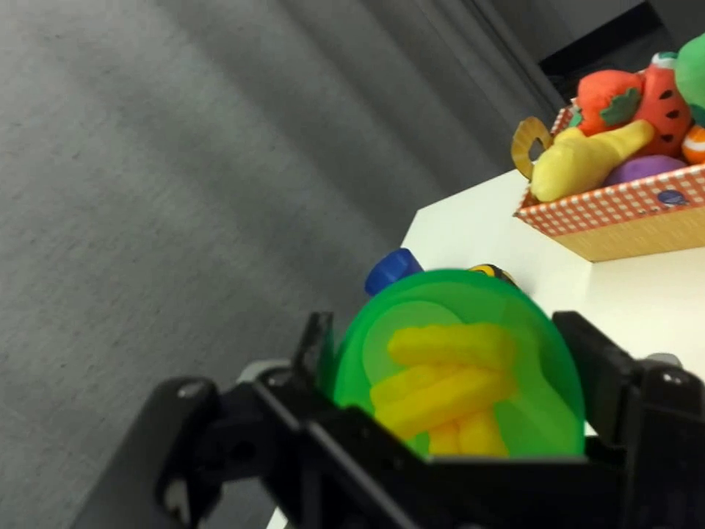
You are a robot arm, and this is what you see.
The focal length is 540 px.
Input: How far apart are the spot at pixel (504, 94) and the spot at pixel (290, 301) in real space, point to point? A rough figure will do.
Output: Around 4 ft.
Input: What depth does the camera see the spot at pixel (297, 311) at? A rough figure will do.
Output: Around 4 ft.
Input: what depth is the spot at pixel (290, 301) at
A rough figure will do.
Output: Around 4 ft.
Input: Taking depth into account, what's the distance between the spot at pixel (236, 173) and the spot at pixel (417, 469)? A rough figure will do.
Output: Around 4 ft.
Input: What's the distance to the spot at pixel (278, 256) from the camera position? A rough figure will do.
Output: Around 4 ft.
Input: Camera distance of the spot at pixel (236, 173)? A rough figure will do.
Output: Around 4 ft.
